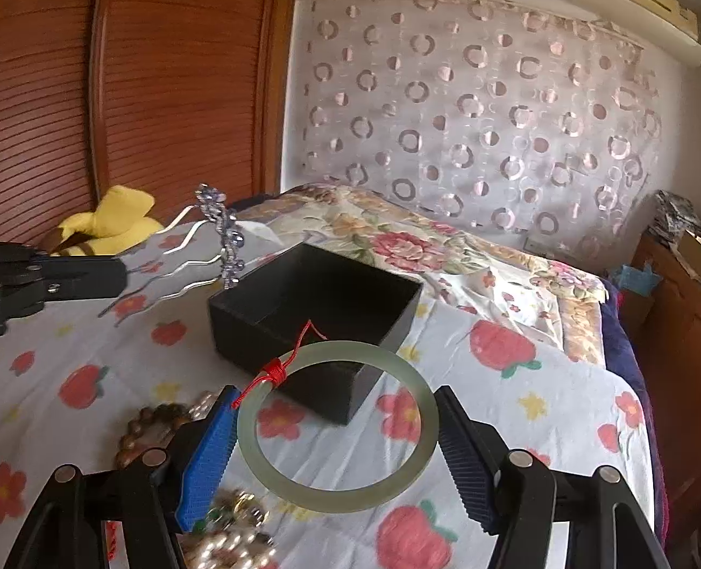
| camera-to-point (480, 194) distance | 1.87 m |
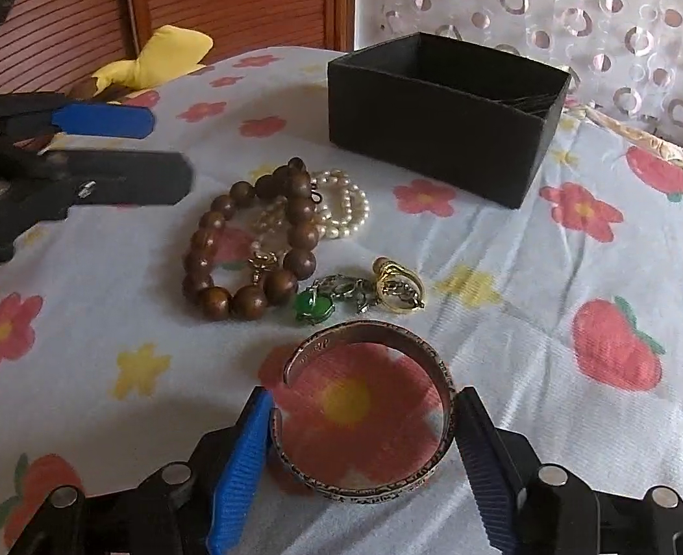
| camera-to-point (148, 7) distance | 0.67 m |
